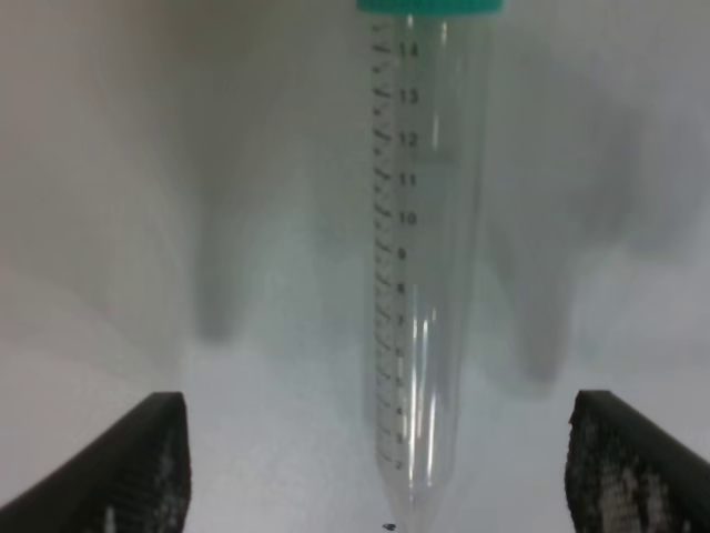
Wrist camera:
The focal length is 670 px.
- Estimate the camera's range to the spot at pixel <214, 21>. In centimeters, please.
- Estimated at 11.5 centimeters.
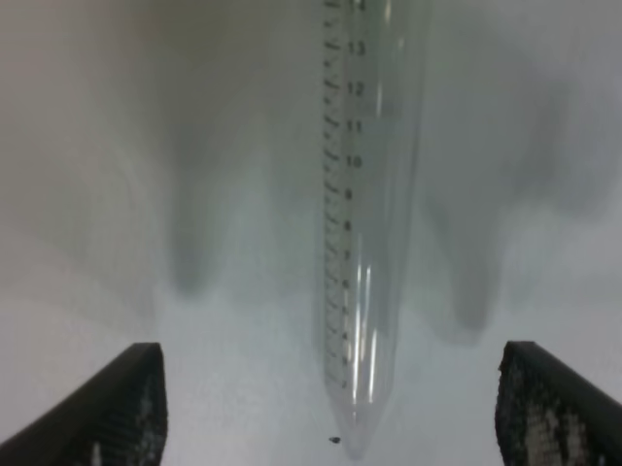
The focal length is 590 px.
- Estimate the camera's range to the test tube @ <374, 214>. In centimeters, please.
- Estimated at 13.1 centimeters.
